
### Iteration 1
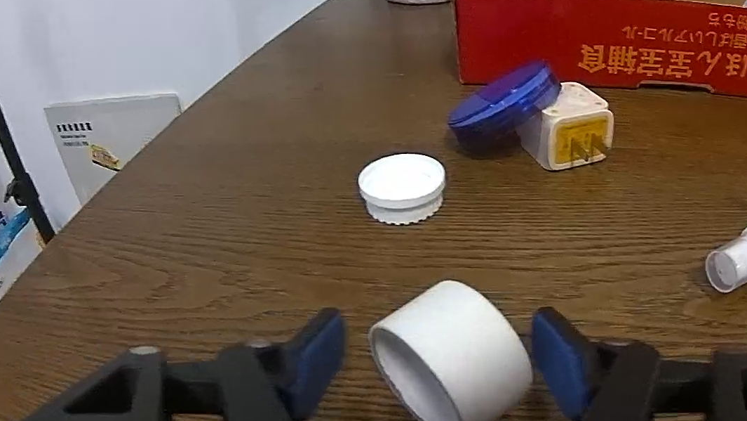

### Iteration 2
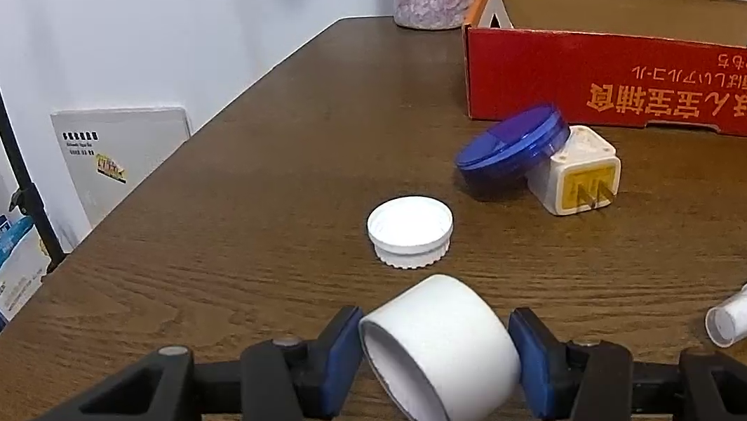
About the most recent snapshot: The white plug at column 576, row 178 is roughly 50 mm across.
